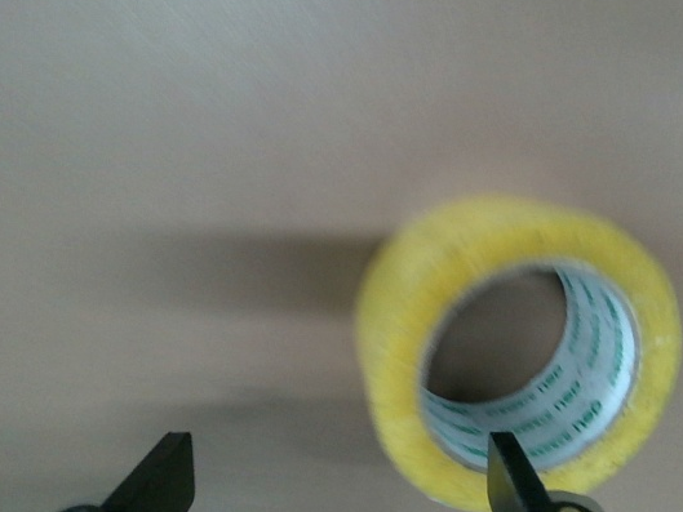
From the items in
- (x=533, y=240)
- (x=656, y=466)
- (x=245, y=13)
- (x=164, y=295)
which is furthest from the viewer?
(x=656, y=466)

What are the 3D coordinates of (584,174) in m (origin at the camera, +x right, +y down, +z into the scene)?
(0.098, -0.033, 0.195)

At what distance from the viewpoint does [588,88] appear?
0.187 meters

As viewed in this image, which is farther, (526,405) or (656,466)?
(656,466)

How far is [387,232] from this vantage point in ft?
0.634

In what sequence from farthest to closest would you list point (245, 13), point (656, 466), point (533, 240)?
point (656, 466) > point (245, 13) > point (533, 240)

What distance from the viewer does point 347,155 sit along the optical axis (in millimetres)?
185

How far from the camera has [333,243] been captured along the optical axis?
0.192 m

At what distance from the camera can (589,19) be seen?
181 millimetres

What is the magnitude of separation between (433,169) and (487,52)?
47mm

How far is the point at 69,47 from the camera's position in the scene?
0.169 metres

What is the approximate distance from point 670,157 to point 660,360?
0.281 ft

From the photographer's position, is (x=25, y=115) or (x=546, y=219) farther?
(x=25, y=115)

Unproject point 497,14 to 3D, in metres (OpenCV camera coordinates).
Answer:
(0.057, -0.088, 0.178)

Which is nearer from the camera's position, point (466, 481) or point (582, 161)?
point (466, 481)

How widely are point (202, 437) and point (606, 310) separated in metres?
0.165

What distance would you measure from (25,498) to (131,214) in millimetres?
124

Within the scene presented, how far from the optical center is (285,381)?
0.670ft

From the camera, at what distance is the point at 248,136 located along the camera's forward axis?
0.181 meters

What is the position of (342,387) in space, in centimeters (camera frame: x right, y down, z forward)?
(0.1, 5.4, 20.7)

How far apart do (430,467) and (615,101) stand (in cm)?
15.5

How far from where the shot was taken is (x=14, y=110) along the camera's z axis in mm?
172

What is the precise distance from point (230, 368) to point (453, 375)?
9.2 centimetres
